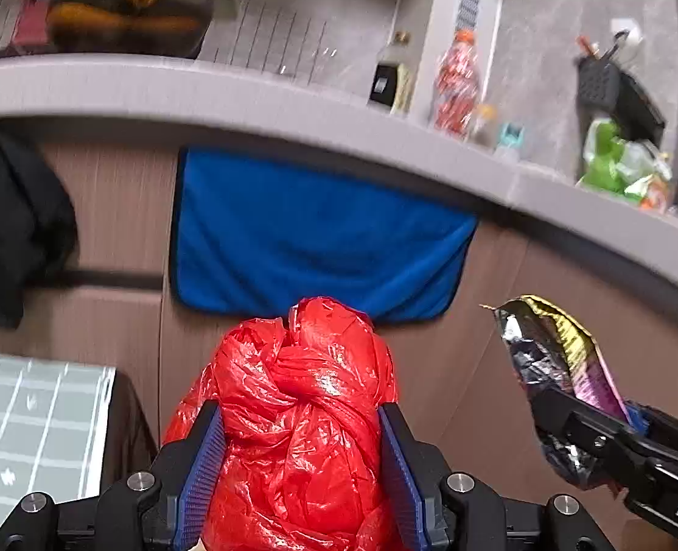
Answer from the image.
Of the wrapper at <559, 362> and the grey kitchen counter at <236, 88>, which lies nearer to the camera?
wrapper
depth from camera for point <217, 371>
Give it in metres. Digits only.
0.111
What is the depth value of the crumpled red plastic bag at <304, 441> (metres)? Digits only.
0.097
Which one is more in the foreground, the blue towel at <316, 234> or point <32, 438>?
point <32, 438>
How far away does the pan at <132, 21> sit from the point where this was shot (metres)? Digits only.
0.385
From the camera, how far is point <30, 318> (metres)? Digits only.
0.308
